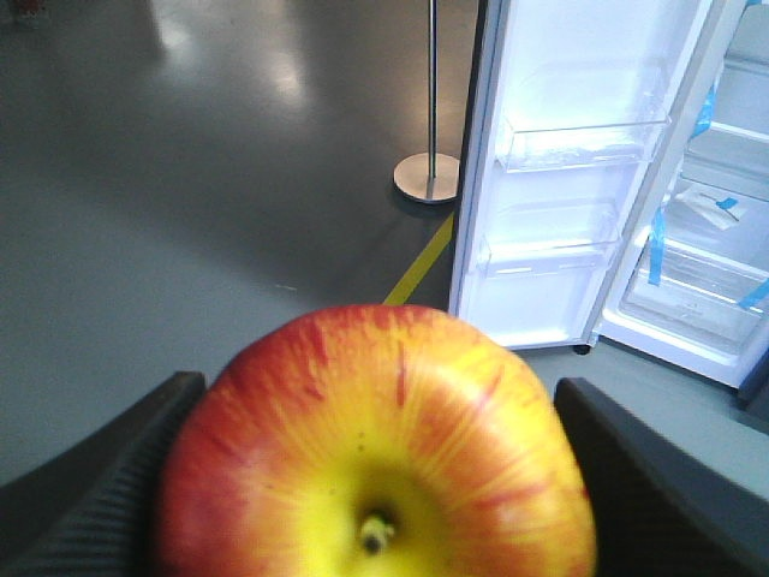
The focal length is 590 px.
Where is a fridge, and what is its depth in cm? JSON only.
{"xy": [613, 210], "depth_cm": 119.5}
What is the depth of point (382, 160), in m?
2.216
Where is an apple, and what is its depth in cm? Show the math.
Location: (375, 441)
Edge pixels: (176, 441), (566, 441)
Size in the image = 566 - 176 = 390 px
Physical size ~ 6.1 cm
Distance from the camera = focal length * physical size / size in the image = 590 * 6.1 / 390 = 9.2 cm
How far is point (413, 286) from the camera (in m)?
1.753
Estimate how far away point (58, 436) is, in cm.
142.6
